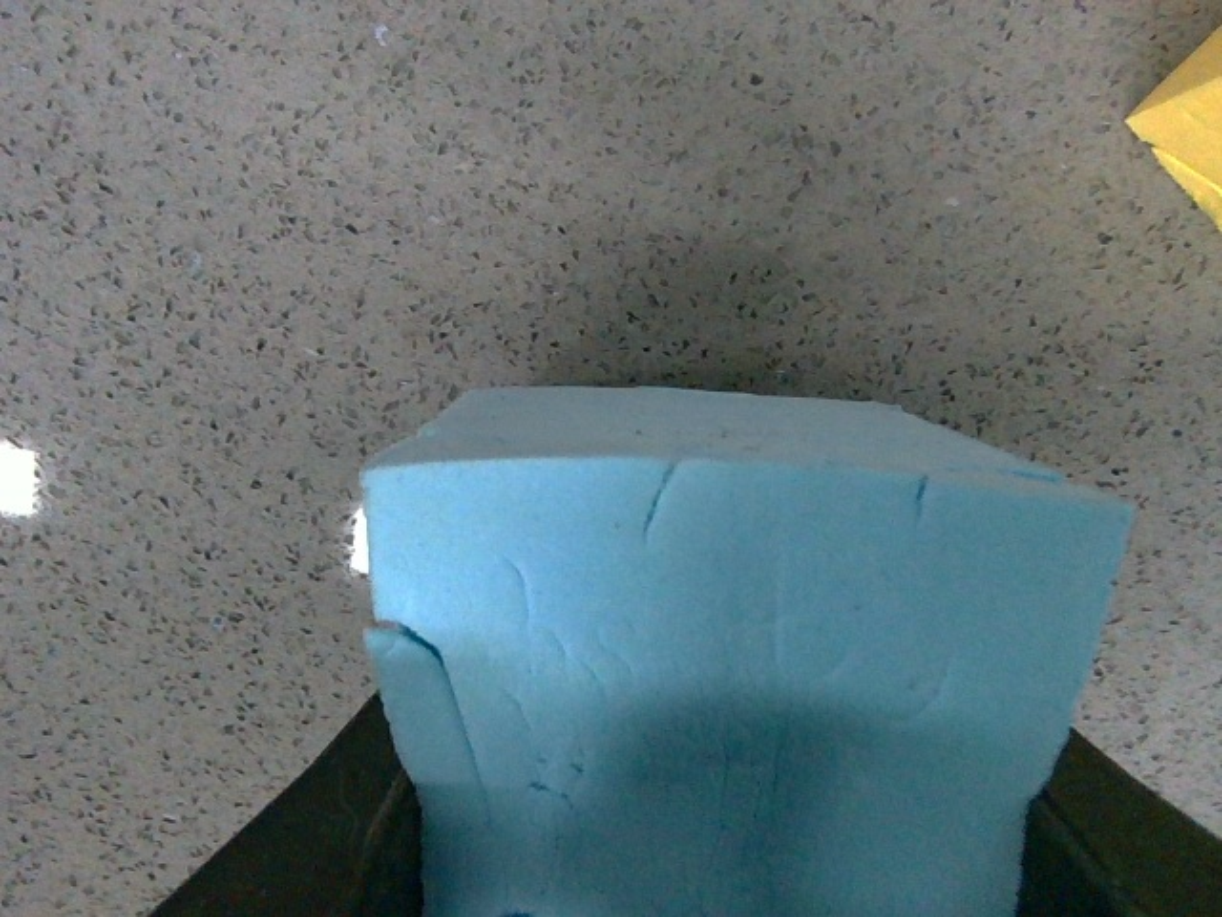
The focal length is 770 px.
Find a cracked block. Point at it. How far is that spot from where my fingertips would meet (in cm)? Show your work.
Where the fingertips would meet: at (687, 608), depth ≈ 10.2 cm
Cracked block: at (718, 654), depth ≈ 6.3 cm
Forward = object depth − fingertip depth = 6.3 − 10.2 = -3.9 cm
Right of the fingertips ≈ -0.1 cm
Down from the fingertips ≈ -0.3 cm
Straight-line distance = √(forward² + right² + down²) = √((-3.9)² + (-0.1)² + (-0.3)²) = 3.9 cm
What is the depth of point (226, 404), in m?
0.182
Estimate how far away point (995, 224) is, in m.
0.182
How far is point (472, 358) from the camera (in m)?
0.183
